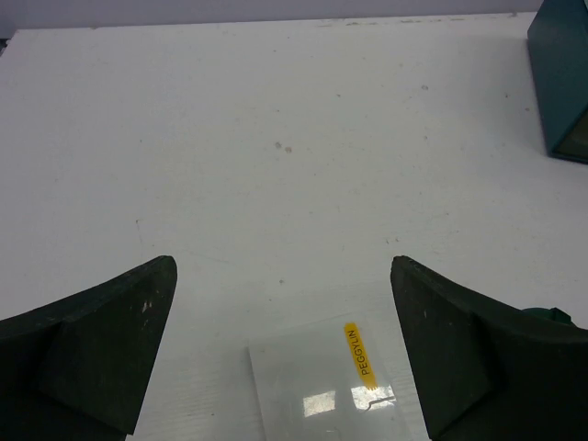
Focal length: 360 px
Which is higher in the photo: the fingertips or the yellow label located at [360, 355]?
The fingertips.
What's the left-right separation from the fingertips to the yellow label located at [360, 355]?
1.7 inches to the right.
